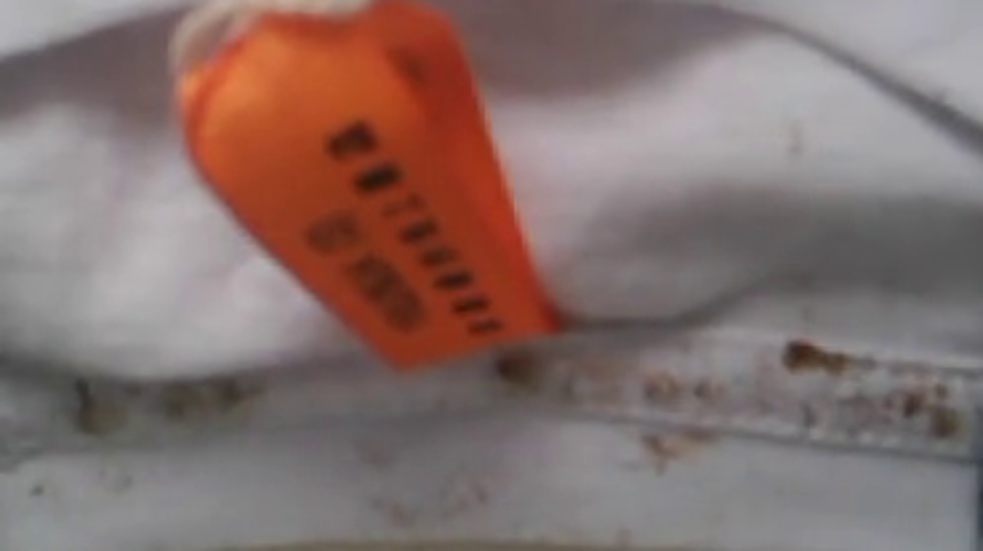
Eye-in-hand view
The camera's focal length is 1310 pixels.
Q: Treating the picture as a map oriented with south at the top, which is further south: the orange tag located at [352, 169] or the collar located at [499, 448]?
A: the orange tag
Q: If a horizontal line sweeps down the photo from its top edge, which would it touch first, the collar located at [499, 448] or the orange tag located at [352, 169]?
A: the orange tag
